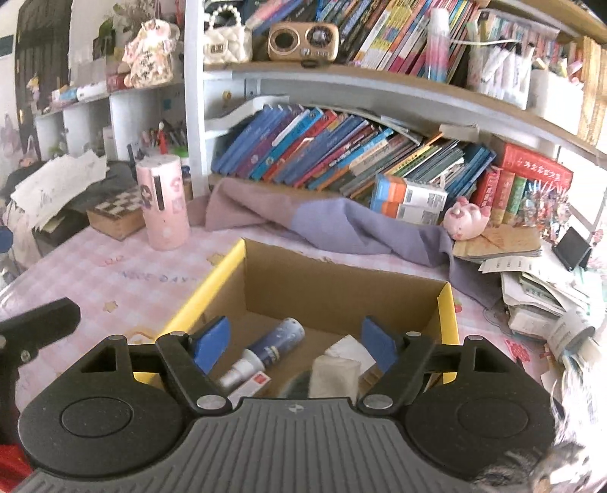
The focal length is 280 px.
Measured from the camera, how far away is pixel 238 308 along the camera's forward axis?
0.339 metres

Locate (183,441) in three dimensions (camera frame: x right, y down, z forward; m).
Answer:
(-0.021, 0.036, 0.043)

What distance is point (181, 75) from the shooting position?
21.45 inches

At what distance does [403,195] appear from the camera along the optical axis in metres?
0.506

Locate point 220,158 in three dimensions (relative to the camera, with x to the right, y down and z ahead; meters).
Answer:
(-0.185, -0.239, 0.675)

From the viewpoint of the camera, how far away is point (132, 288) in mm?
395

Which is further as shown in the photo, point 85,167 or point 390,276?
point 85,167

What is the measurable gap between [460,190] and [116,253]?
27.62 inches

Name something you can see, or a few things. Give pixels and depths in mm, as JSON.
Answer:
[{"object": "cardboard box", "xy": [447, 303], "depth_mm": 244}, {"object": "chessboard box", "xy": [114, 215], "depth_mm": 493}]

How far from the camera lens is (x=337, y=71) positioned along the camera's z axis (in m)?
0.426

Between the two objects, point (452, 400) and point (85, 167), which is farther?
point (85, 167)

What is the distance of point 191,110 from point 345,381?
1.932ft

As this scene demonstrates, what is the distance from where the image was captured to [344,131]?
0.544m

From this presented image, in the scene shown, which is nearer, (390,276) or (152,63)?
(390,276)

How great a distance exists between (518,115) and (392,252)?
1.186 feet

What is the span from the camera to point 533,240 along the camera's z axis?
37.9 centimetres

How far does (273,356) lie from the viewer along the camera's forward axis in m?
0.291

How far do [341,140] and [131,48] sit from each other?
0.566 metres
